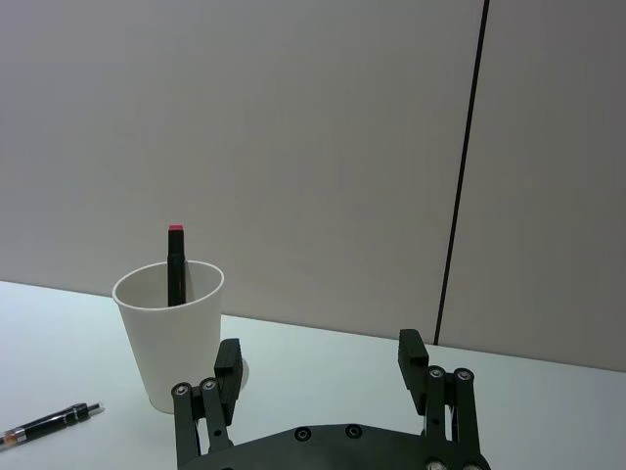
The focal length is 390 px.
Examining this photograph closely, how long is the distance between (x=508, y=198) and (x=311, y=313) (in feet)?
0.817

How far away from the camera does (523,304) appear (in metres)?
0.399

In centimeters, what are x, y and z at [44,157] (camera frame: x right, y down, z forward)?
(-33.4, -9.8, 47.7)

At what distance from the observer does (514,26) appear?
1.043 ft

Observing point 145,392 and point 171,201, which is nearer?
point 145,392

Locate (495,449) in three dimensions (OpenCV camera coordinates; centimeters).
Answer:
(15.4, 17.9, 31.9)

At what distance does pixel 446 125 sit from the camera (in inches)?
14.09

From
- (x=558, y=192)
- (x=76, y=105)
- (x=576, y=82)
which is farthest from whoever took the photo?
(x=76, y=105)

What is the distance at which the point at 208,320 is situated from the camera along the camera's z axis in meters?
0.313

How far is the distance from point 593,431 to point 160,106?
52.4cm

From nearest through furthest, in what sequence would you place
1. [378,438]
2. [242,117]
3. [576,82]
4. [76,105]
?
[378,438]
[576,82]
[242,117]
[76,105]

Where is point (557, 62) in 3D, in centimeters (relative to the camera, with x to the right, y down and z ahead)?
(20.5, -14.5, 31.9)

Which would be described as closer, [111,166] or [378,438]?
[378,438]

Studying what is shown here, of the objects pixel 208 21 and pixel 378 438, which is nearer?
pixel 378 438

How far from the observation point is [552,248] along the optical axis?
0.373m

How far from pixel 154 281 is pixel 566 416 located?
399 mm

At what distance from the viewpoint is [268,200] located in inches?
16.83

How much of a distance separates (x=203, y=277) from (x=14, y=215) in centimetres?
35.4

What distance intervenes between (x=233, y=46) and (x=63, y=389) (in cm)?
37.7

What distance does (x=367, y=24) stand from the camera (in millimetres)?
344

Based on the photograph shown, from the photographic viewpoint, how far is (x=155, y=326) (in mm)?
287

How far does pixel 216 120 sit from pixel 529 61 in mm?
299

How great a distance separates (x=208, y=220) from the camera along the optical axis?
45.5 cm
